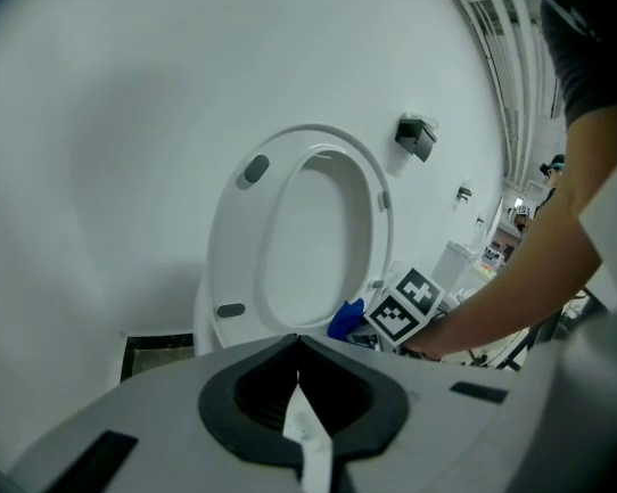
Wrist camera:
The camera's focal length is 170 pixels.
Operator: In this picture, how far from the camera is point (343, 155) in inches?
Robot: 10.4
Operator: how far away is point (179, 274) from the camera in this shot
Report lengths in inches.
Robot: 17.8
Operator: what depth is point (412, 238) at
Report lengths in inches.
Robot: 41.3
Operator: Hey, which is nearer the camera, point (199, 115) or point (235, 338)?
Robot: point (235, 338)
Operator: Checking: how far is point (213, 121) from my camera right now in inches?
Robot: 13.3
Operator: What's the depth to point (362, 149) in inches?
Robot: 10.8
